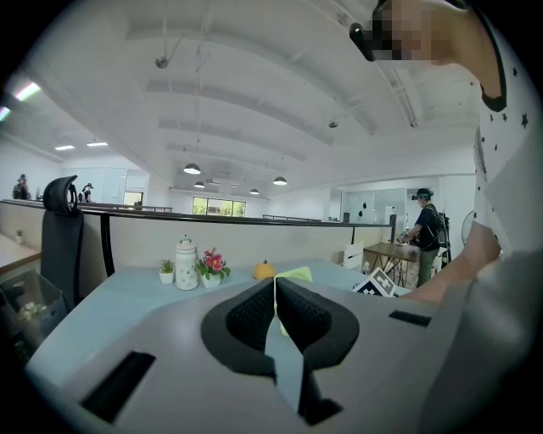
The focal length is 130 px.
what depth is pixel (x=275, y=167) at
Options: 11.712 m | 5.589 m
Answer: 5.589 m
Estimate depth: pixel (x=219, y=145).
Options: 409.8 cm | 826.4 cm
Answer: 409.8 cm
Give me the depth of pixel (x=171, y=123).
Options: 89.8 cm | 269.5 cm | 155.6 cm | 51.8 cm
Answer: 269.5 cm
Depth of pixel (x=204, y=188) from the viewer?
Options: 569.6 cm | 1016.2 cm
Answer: 569.6 cm
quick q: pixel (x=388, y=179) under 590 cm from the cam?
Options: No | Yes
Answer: Yes
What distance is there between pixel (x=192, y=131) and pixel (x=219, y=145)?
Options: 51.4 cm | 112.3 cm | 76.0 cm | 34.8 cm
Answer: 112.3 cm
